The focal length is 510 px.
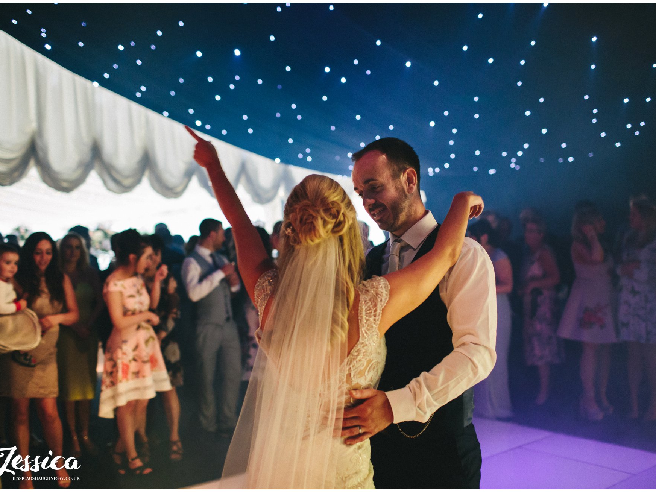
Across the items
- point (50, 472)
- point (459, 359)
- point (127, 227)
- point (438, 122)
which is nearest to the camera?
point (459, 359)

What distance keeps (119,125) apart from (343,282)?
3189 mm

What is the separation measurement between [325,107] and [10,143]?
7.63 feet

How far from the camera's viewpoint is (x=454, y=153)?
525 centimetres

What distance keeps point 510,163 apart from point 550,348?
1.79 metres

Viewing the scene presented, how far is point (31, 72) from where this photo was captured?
11.4 feet

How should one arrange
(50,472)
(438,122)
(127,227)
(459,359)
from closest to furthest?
(459,359) → (50,472) → (127,227) → (438,122)

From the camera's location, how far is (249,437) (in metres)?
1.45

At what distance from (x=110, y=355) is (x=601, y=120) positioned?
410 centimetres

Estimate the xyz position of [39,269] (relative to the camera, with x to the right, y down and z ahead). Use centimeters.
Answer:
(-178, 15, 322)

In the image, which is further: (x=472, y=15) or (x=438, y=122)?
(x=438, y=122)

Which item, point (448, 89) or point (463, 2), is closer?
point (463, 2)

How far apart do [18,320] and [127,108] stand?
173 cm

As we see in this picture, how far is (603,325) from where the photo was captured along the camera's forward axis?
4.10 meters

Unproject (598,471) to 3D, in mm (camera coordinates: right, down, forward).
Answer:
(1813, 1510, 3407)

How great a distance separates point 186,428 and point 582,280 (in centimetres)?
342

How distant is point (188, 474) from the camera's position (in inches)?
133

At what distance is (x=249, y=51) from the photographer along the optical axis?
3.76m

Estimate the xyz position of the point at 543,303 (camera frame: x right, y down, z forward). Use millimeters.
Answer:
(1902, 509, 4489)

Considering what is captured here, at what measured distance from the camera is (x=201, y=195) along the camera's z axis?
439 centimetres

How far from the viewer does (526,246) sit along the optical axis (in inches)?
183

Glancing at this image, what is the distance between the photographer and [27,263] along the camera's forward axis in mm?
3190

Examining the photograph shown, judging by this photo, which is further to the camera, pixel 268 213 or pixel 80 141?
pixel 268 213
